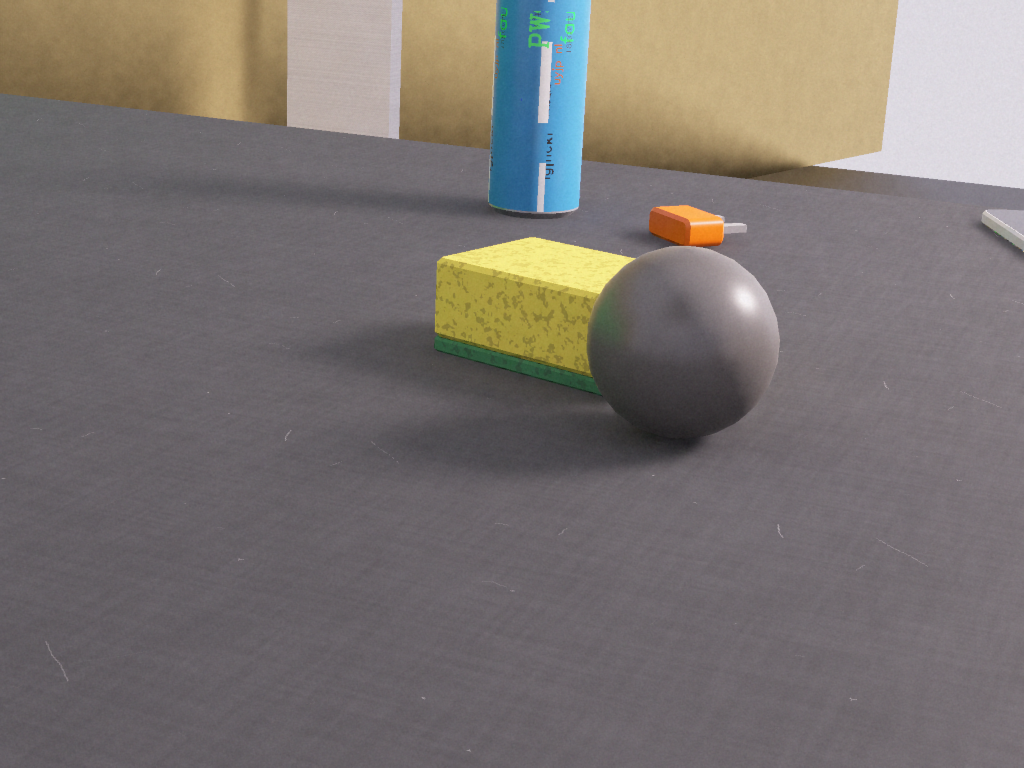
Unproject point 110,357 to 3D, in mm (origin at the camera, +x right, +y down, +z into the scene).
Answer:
(-156, -10, 630)

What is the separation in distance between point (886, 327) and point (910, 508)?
22.9 centimetres

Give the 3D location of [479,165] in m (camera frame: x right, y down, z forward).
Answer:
(-0.022, -0.147, 1.092)

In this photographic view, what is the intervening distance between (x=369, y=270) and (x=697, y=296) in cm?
28.7

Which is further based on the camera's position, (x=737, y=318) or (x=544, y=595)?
(x=737, y=318)

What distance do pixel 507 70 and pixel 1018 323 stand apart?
32.0 centimetres

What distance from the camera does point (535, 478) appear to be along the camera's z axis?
524mm

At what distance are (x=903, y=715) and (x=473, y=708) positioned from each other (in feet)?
0.333

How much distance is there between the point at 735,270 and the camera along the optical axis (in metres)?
0.547

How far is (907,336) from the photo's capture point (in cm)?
71.7

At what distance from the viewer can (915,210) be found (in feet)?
3.309

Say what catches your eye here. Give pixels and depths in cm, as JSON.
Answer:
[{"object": "ball", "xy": [682, 342], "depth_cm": 53.1}]

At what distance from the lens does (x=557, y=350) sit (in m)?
0.619

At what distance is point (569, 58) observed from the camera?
902 mm

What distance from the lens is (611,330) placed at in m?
0.544

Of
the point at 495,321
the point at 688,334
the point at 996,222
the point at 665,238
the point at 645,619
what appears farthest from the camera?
the point at 996,222

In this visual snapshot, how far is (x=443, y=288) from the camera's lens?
2.129ft

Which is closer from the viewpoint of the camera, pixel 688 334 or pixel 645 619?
pixel 645 619
